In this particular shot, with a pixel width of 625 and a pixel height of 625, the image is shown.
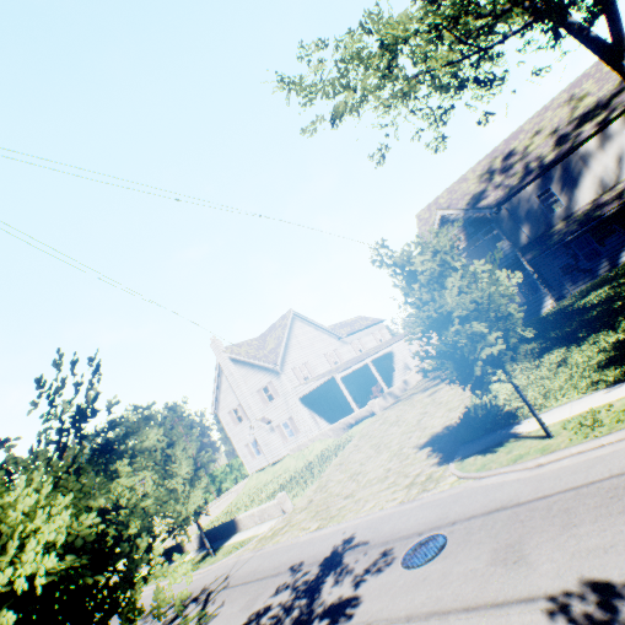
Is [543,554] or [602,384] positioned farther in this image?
[602,384]

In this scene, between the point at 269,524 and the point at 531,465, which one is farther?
the point at 269,524

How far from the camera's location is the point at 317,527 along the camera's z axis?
14090 millimetres

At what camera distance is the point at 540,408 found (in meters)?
12.0

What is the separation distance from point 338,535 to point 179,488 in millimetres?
10226

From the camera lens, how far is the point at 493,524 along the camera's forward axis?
7638mm

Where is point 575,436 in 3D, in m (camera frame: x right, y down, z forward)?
(6.05, 2.87, 8.94)

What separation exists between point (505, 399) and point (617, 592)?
35.5 feet

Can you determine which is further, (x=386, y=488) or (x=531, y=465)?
(x=386, y=488)

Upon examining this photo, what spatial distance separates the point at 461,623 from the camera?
5.66 meters

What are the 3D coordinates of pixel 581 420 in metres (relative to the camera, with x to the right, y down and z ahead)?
(6.62, 2.67, 9.55)

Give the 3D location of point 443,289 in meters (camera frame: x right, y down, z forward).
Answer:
(3.38, -0.58, 10.07)

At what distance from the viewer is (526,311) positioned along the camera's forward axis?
2367 cm

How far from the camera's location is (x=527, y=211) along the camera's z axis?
2380cm

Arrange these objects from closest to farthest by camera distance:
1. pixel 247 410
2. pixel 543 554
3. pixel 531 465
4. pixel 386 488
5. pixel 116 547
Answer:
pixel 116 547
pixel 543 554
pixel 531 465
pixel 386 488
pixel 247 410

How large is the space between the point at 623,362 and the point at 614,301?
6.20 metres

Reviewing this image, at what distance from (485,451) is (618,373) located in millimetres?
4330

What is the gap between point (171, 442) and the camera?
20709 millimetres

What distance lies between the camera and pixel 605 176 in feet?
70.1

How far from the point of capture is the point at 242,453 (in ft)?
124

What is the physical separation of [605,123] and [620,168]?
2.53 meters

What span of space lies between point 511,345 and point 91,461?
9280 millimetres

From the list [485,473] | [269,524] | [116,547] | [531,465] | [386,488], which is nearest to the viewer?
[116,547]
